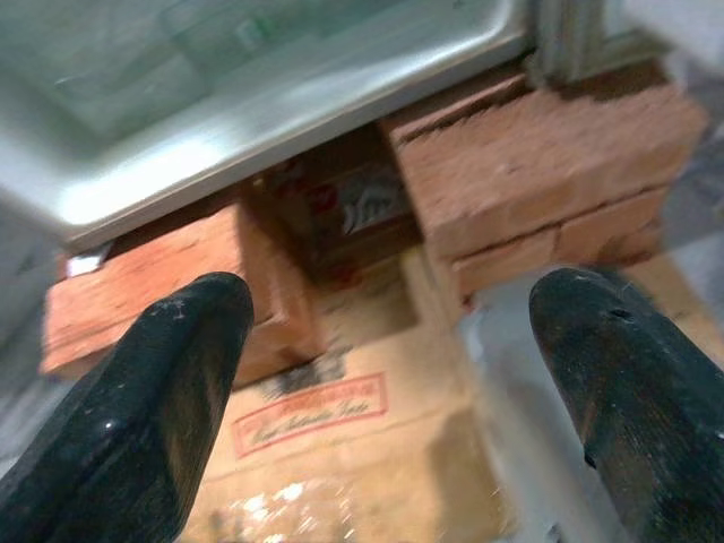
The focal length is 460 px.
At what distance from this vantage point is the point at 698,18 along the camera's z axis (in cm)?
21.3

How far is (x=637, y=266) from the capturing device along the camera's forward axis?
46.7 centimetres

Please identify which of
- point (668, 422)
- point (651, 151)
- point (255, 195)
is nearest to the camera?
point (668, 422)

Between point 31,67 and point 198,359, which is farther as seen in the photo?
point 31,67

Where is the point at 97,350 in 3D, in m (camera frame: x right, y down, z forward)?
(-0.221, 0.065, 0.382)

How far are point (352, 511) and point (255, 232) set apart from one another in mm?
288

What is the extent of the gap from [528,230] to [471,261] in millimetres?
53

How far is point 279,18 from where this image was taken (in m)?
0.383

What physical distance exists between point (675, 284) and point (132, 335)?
512mm

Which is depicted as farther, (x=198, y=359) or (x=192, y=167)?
(x=192, y=167)

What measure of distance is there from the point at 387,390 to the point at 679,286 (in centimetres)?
31.0

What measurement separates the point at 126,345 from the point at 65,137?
430mm

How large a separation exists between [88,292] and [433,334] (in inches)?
13.51

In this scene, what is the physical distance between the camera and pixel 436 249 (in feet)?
1.193

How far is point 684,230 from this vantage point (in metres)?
0.469

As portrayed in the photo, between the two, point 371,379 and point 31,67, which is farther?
point 371,379

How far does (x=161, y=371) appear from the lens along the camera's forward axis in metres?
0.063

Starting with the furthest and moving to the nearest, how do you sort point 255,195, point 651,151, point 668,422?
point 255,195 > point 651,151 > point 668,422

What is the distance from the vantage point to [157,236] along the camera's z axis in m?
0.424

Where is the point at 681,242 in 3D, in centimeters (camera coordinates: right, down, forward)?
(32.6, -3.0, 46.5)

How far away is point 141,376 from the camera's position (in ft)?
0.201

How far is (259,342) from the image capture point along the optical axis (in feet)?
1.498

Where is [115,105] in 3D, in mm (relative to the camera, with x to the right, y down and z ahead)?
(-218, -146, 403)
